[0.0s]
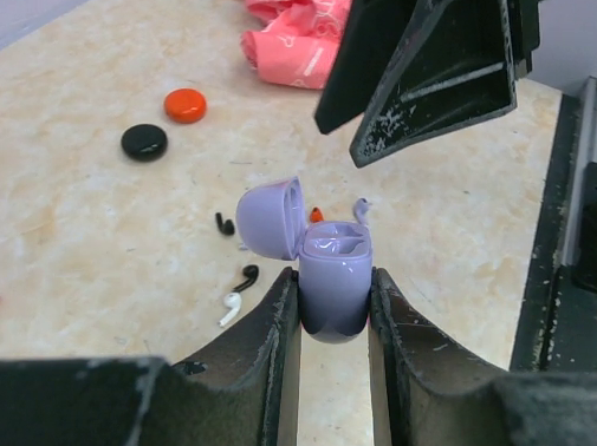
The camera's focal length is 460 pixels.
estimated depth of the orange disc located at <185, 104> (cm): 55
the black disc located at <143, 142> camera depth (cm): 51
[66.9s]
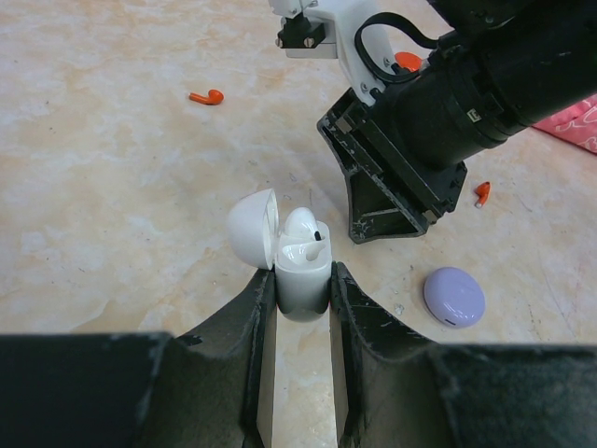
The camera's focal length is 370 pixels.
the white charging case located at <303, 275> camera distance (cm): 12
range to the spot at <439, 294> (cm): 28
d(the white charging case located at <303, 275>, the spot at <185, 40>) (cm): 39
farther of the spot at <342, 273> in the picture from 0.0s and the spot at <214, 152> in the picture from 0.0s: spot at <214, 152> in the picture from 0.0s
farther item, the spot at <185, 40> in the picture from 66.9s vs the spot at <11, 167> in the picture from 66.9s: spot at <185, 40> in the picture from 66.9s
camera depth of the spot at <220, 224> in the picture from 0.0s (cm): 47
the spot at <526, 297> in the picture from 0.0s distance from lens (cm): 45
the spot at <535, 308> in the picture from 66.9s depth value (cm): 32
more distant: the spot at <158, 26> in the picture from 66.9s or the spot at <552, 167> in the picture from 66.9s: spot at <552, 167> in the picture from 66.9s
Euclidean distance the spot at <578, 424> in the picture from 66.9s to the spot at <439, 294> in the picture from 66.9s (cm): 27
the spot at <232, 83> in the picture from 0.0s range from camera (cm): 61
